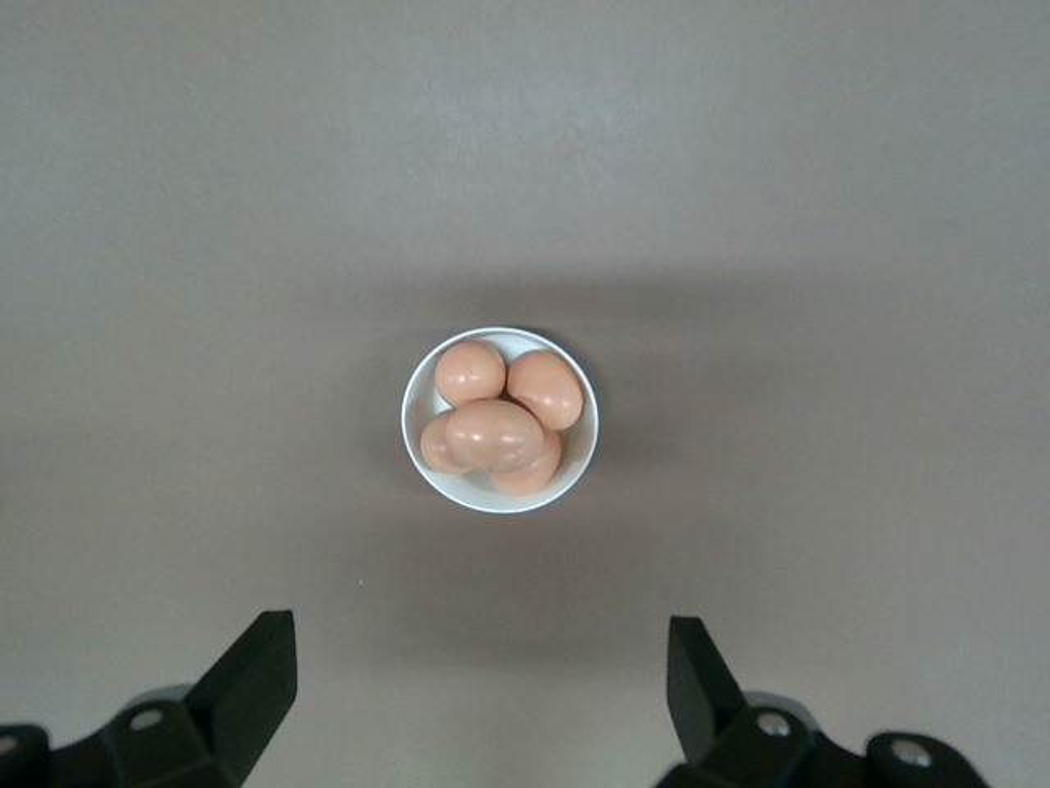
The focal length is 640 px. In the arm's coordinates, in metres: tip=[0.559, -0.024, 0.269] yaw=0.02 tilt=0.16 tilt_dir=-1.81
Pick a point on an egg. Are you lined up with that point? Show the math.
Egg: at (489, 434)
Where the gripper would land: (521, 401)
Offset right in the picture ≈ -0.017 m
Offset up in the picture ≈ -0.014 m
Picture right, in the arm's axes = (cos(yaw), sin(yaw)) = (cos(0.02), sin(0.02)) = (1.000, 0.020)
Picture up, in the arm's axes = (-sin(yaw), cos(yaw)) = (-0.020, 1.000)
Move = offset right × picture right + offset up × picture up = -0.017 × (1.000, 0.020) + (-0.014) × (-0.020, 1.000) = (-0.017, -0.014) m
New position = tip + move = (0.559, -0.024) + (-0.017, -0.014) = (0.542, -0.038) m
Distance to move = √((-0.017)² + (-0.014)²) = 0.022 m
Lined up (within 0.02 m)? 0.022 ≥ 0.02, so no
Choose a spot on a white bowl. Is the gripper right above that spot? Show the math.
White bowl: at (471, 491)
Where the gripper would land: (521, 401)
Offset right in the picture ≈ -0.033 m
Offset up in the picture ≈ -0.064 m
Picture right, in the arm's axes = (cos(yaw), sin(yaw)) = (cos(0.02), sin(0.02)) = (1.000, 0.020)
Picture up, in the arm's axes = (-sin(yaw), cos(yaw)) = (-0.020, 1.000)
Move = offset right × picture right + offset up × picture up = -0.033 × (1.000, 0.020) + (-0.064) × (-0.020, 1.000) = (-0.032, -0.065) m
New position = tip + move = (0.559, -0.024) + (-0.032, -0.065) = (0.527, -0.089) m
Distance to move = √((-0.032)² + (-0.065)²) = 0.072 m
Lined up (within 0.02 m)? 0.072 ≥ 0.02, so no
